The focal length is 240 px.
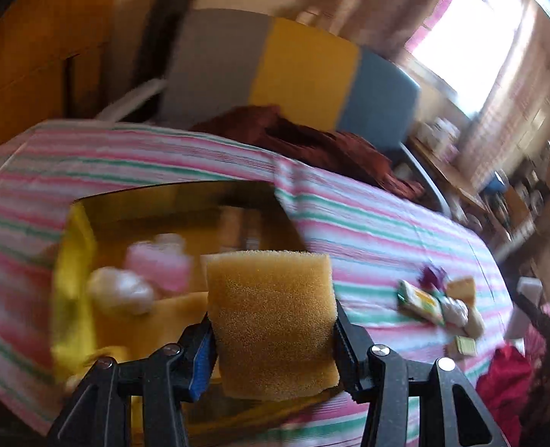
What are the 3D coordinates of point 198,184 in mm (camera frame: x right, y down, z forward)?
(-99, -52, 292)

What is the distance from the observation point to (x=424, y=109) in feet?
3.751

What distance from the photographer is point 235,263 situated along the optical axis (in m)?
0.097

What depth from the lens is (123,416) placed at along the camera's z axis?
0.136ft

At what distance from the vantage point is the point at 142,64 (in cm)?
74.4

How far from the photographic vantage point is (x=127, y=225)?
0.274 m

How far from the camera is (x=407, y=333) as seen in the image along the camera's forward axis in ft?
0.929

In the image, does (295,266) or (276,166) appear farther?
(276,166)

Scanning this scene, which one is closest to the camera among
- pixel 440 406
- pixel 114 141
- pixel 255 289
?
pixel 440 406

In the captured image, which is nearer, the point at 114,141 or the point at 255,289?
the point at 255,289

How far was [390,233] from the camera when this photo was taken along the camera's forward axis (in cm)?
44.3

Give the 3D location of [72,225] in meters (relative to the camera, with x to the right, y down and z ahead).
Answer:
(-0.240, -0.003, 0.204)

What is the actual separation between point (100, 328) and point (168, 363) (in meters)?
0.198

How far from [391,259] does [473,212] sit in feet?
4.105

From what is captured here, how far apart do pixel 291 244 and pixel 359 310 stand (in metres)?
0.131

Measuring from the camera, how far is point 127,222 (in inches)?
10.81

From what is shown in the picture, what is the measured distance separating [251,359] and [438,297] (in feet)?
1.440

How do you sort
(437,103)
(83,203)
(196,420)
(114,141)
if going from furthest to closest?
(437,103) > (114,141) > (83,203) > (196,420)

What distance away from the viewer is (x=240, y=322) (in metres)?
0.089

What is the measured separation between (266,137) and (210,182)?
33.5 centimetres

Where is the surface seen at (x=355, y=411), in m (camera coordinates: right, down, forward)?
(0.090, 0.206, 0.187)

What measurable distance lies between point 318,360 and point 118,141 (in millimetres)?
515

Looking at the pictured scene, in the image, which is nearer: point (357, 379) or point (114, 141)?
point (357, 379)
